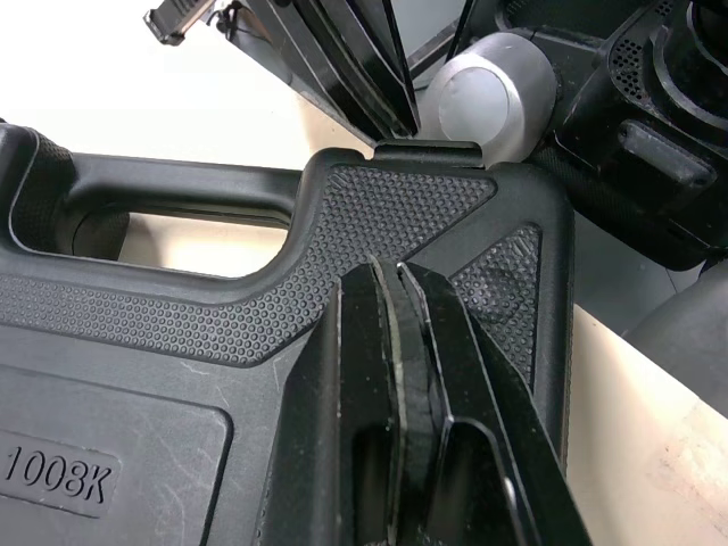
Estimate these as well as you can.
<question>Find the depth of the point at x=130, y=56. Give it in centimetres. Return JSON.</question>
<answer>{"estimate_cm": 24.6}</answer>
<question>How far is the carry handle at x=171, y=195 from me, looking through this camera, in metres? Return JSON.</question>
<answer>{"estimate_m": 0.149}</answer>
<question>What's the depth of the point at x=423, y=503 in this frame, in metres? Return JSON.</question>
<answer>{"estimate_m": 0.058}</answer>
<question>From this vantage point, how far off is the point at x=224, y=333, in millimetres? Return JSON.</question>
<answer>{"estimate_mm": 112}</answer>
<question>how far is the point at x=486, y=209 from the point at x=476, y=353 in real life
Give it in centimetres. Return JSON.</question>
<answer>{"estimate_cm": 6.1}</answer>
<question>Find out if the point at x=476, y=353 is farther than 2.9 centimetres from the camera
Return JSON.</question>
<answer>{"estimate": true}</answer>
